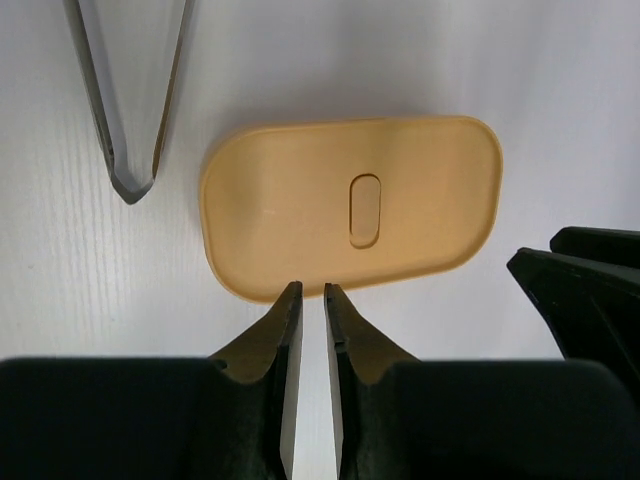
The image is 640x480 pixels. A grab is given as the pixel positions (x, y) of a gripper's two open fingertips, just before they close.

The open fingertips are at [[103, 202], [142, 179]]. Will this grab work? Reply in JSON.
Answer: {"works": true}

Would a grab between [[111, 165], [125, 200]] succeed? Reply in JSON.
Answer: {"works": false, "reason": "slips"}

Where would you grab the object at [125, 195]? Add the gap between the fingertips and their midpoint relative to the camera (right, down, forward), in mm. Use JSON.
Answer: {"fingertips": [[98, 197], [140, 175]], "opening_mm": 27, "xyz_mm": [-119, -34, 229]}

